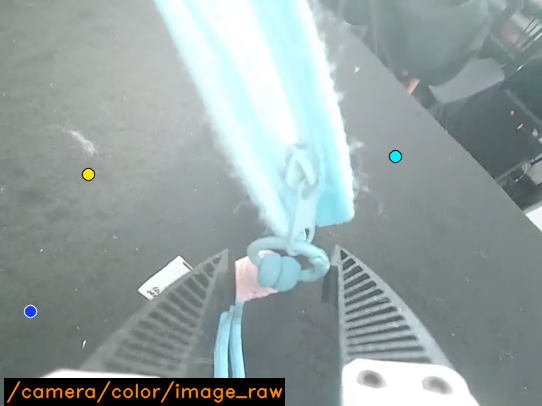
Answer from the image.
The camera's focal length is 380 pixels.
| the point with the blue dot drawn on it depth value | 7.3 inches |
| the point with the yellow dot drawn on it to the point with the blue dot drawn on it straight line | 3.3 inches |
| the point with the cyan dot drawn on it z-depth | 13.7 inches |
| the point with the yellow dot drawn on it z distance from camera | 9.0 inches |
